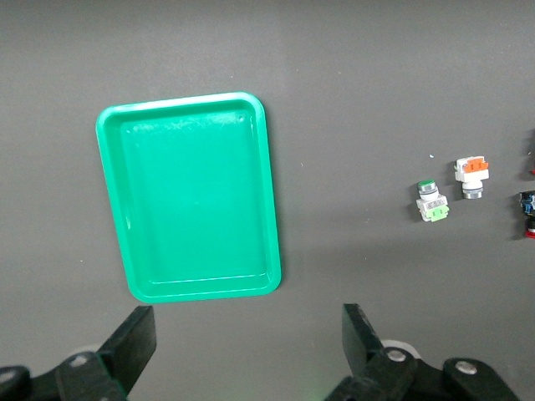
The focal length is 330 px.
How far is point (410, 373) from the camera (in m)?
0.097
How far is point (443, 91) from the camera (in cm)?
49.7
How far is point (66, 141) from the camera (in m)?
0.532
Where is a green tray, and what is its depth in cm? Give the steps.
Location: (186, 160)
Endpoints: (177, 99), (200, 299)
Apparent span = sqrt((200 - 177)**2 + (299 - 99)**2) = 201 px
Physical span ~ 33.2 cm
Depth = focal length * physical span / apparent span = 330 * 33.2 / 201 = 54.5 cm
